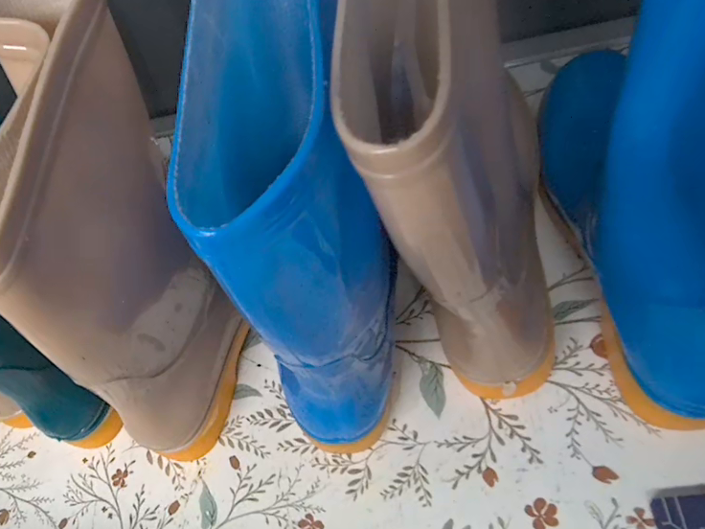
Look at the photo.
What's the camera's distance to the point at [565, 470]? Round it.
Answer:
Estimated at 41 cm.
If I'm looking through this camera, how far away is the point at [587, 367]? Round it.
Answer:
The point at [587, 367] sits about 44 cm away.
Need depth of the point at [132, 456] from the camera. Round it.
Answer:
Its depth is about 43 cm.
